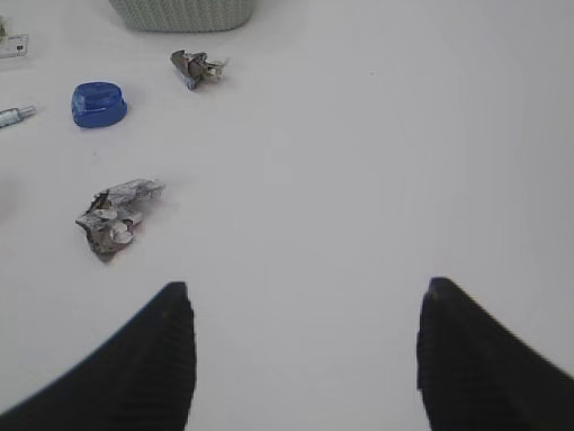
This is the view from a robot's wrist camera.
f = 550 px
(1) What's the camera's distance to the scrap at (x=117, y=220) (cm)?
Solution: About 38.6cm.
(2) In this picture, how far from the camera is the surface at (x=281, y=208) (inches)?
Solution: 15.8in, roughly.
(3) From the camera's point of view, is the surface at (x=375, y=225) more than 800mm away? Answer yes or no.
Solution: no
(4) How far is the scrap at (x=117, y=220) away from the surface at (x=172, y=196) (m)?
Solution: approx 0.044m
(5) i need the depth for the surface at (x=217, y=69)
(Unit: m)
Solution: About 0.464m from the camera.
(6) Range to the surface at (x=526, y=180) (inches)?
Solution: Close to 16.2in.
